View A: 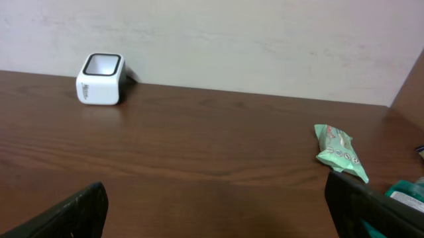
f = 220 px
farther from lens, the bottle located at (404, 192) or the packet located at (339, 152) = packet
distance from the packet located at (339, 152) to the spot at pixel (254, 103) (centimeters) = 24.9
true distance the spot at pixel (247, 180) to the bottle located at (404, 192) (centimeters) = 21.8
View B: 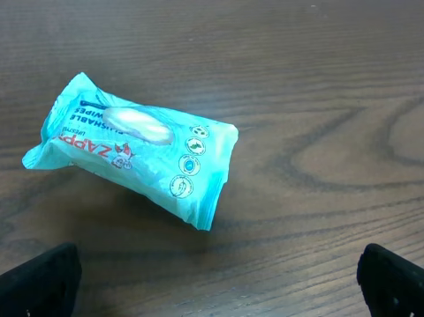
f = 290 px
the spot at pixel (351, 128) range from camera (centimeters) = 25.0
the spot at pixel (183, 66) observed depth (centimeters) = 24.7
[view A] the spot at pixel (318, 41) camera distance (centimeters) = 53.2
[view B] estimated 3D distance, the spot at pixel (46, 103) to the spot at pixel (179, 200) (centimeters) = 13.5
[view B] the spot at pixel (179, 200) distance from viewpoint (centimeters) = 15.9
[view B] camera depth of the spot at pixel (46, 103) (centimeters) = 21.4
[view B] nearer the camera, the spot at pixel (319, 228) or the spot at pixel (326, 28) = spot at pixel (319, 228)
